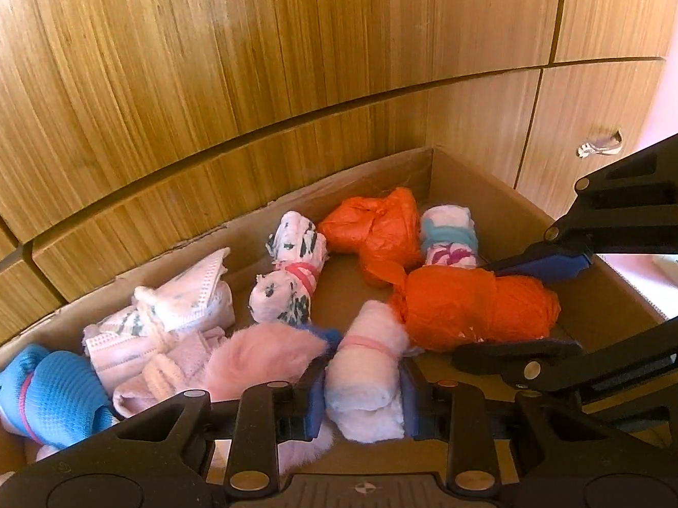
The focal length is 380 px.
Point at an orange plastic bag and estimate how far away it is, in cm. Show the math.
Location: (446, 308)
Edges: (462, 344), (466, 269)
Apparent span = √((466 − 462)² + (344 − 269)²) = 75 px
True span ≈ 3.2 cm
Depth = focal length × true span / apparent span = 380 × 3.2 / 75 = 16.2 cm
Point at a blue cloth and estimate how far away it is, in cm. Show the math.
Location: (432, 235)
Edges: (422, 235), (476, 236)
Apparent span = √((476 − 422)² + (236 − 235)²) = 54 px
True span ≈ 2.8 cm
Depth = focal length × true span / apparent span = 380 × 2.8 / 54 = 19.7 cm
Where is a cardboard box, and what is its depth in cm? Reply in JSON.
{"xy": [508, 223], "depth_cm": 18.6}
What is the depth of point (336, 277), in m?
0.202
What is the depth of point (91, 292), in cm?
15.1
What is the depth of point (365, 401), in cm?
12.1
